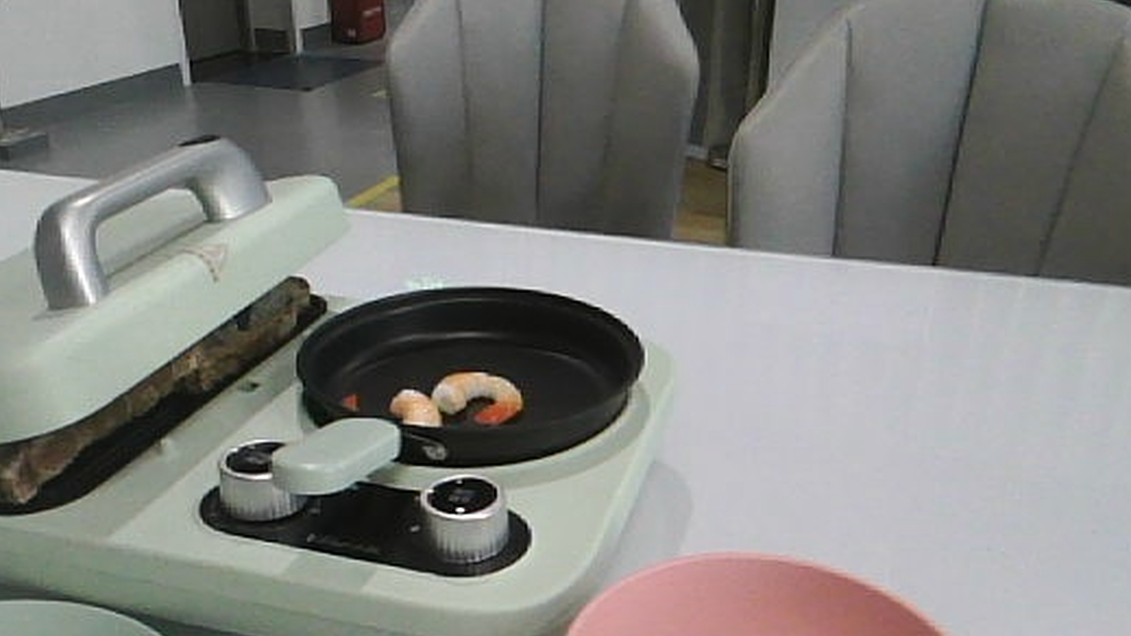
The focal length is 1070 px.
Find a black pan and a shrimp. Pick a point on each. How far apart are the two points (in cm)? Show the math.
Black pan: at (574, 360), depth ≈ 54.7 cm
Shrimp: at (467, 386), depth ≈ 50.6 cm
Offset in the image plane ≈ 5.4 cm
Depth offset = 54.7 - 50.6 = 4.1 cm
Straight-line distance = sqrt(offset in the image plane^2 + depth offset^2) = sqrt(5.4^2 + 4.1^2) = 6.8 cm
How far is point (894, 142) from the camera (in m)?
1.22
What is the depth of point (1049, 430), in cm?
60.9
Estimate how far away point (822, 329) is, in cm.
73.2
